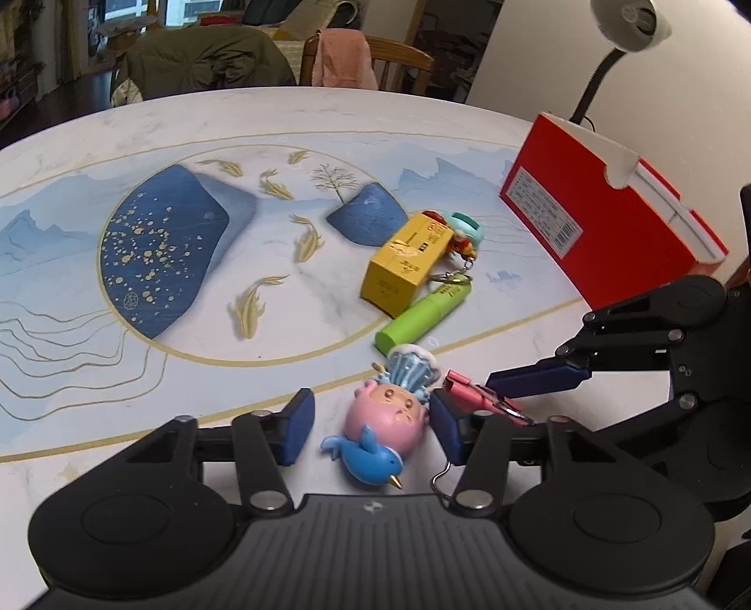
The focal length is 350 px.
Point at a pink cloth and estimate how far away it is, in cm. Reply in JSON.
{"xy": [342, 64], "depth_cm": 89.8}
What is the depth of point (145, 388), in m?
0.153
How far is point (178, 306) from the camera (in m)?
0.189
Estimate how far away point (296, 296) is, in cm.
21.4
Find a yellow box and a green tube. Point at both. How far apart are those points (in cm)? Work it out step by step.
Yellow box: pixel (397, 270), depth ≈ 20.1 cm
Green tube: pixel (441, 301), depth ≈ 21.6 cm
Difference in the image plane ≈ 3.4 cm
Depth difference = 21.6 - 20.1 = 1.5 cm
Total distance = √(difference in the image plane² + depth difference²) = √(3.4² + 1.5²) = 3.7 cm
